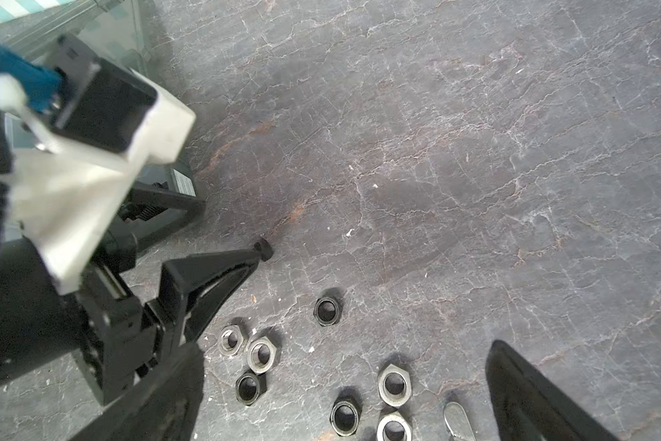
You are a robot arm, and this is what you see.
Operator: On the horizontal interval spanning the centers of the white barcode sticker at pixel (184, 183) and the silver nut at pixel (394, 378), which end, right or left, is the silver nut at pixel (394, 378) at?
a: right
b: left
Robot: a
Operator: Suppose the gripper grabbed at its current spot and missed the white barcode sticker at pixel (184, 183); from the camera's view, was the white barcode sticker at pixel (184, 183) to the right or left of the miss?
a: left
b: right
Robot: a
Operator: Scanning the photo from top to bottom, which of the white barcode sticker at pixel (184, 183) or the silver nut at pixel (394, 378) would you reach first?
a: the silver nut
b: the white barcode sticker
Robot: b
